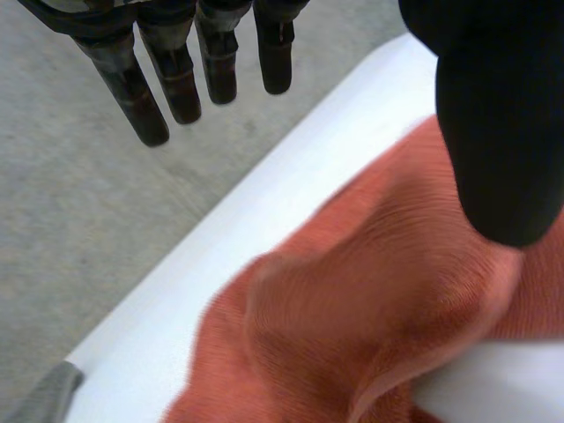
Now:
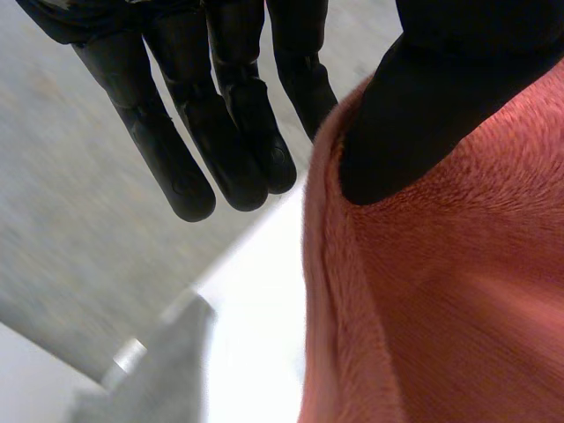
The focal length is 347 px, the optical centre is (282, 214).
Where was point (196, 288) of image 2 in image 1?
[75, 351]
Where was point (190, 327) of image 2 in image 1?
[47, 402]
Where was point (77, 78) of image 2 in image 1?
out of view
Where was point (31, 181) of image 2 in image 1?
out of view
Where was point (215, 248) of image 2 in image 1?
[98, 305]
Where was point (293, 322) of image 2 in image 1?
[147, 387]
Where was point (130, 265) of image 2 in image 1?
out of view
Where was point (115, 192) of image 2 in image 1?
out of view
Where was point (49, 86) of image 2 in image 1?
out of view
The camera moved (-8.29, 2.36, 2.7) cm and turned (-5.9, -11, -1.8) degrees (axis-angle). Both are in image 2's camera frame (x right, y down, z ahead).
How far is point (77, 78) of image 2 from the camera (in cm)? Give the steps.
Match in image 1: out of view, so can't triangulate
Depth by eye ≈ 54.3 cm
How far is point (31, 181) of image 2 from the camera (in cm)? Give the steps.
Match in image 1: out of view, so can't triangulate
Depth by eye ≈ 54.3 cm
